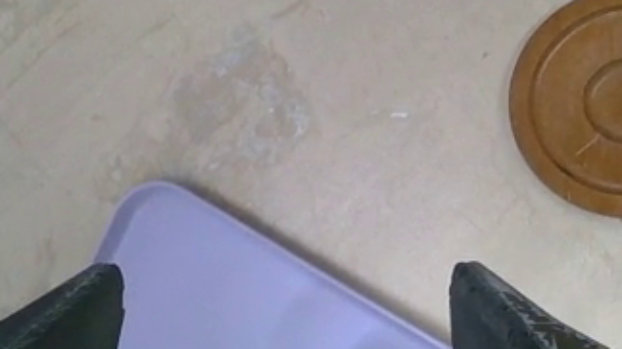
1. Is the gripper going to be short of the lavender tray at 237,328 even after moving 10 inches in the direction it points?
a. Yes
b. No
b. No
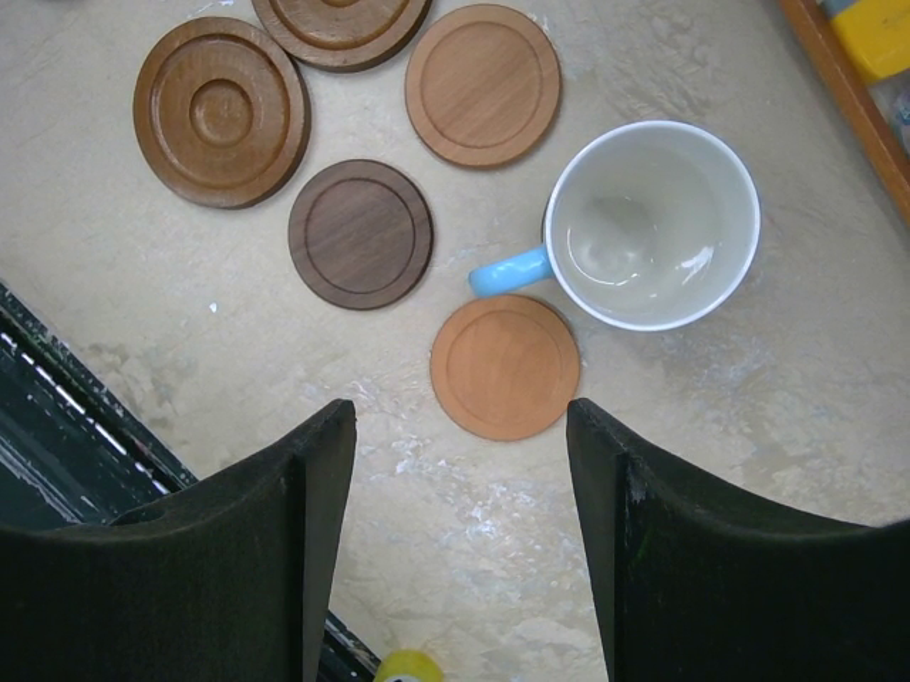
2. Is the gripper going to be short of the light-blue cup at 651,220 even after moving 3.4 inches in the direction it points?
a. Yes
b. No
a. Yes
